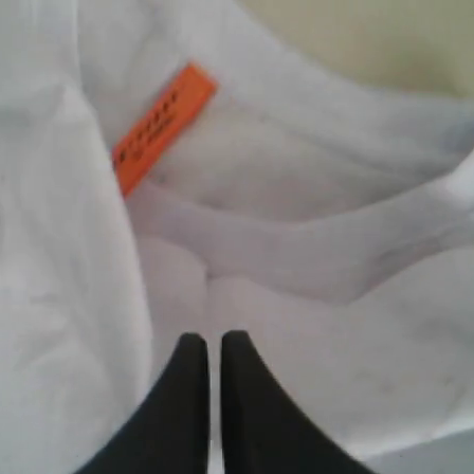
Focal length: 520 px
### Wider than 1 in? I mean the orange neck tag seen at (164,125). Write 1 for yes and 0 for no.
0

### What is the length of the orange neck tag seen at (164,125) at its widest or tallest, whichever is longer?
About 2.0 in

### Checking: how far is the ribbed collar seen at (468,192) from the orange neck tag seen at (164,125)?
About 4.2 in

